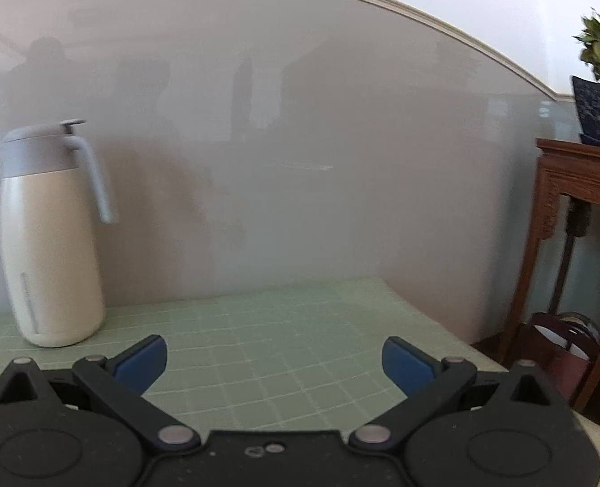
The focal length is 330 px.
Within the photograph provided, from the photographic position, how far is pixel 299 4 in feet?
1.442

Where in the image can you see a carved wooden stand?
[582, 207]

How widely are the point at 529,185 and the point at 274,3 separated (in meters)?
0.810

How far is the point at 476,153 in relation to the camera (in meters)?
0.660

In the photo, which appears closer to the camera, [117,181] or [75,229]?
[75,229]

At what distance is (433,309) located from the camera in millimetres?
702

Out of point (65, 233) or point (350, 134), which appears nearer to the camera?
point (65, 233)

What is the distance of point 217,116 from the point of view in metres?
0.440

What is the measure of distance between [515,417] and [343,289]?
485 millimetres

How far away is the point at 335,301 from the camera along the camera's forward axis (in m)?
0.494

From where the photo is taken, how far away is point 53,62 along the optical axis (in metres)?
0.321

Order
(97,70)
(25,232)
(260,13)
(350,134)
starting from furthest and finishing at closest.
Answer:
(350,134), (260,13), (97,70), (25,232)

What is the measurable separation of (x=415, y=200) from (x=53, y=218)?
58.5cm

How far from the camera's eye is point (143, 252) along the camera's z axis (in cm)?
43.9

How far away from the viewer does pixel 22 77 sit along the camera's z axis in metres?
0.304

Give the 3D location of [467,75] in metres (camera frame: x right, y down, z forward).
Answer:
(0.375, -0.374, 0.605)

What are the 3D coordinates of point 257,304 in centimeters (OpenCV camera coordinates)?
(-6.0, 8.6, 46.6)

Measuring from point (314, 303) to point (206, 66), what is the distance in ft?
1.245
